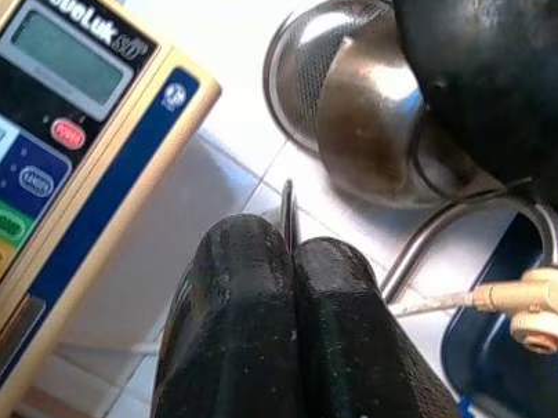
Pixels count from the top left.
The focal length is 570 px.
depth at pixel x=439, y=159 ... 45.2cm
range to pixel x=410, y=235 ... 59.0cm
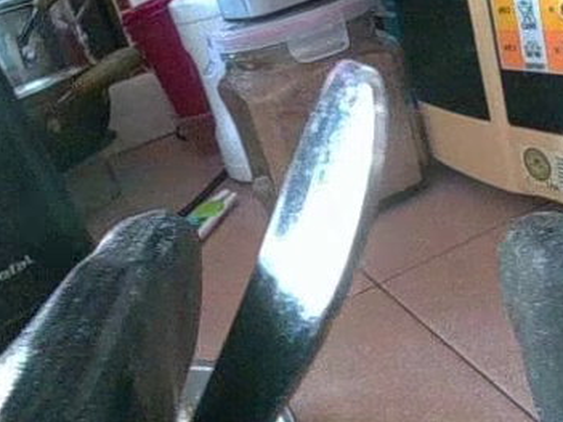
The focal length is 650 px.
depth at pixel x=382, y=358 ... 30.7cm
range to pixel x=470, y=93 ... 36.2cm
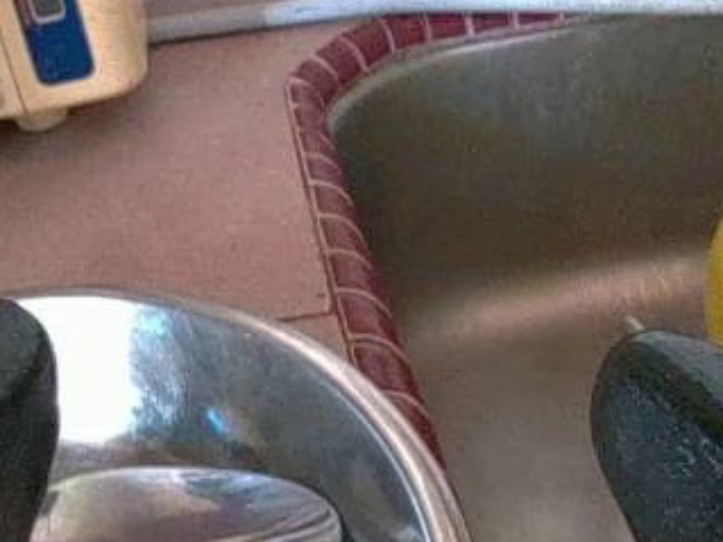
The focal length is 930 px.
depth at pixel x=193, y=230 ... 26.7cm
range to pixel x=98, y=57 ... 28.4cm
